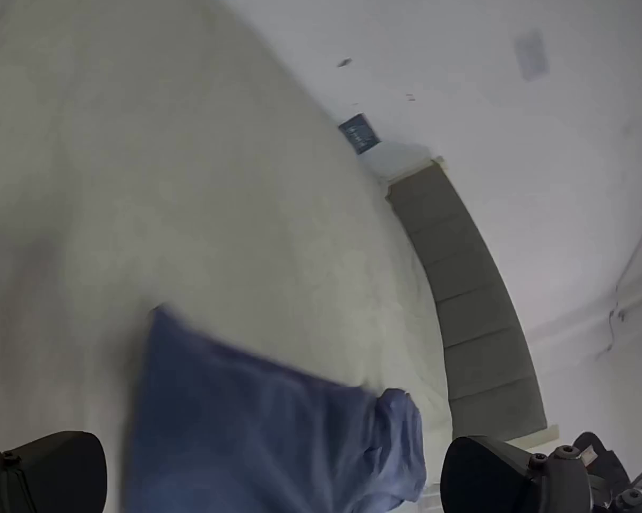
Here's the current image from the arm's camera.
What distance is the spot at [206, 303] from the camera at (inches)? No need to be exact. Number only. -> 7
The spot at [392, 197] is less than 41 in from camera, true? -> No.
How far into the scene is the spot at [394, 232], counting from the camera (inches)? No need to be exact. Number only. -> 42
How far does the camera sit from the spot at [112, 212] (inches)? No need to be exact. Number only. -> 6
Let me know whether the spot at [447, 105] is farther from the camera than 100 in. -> No.
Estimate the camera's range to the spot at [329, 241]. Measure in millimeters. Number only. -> 442
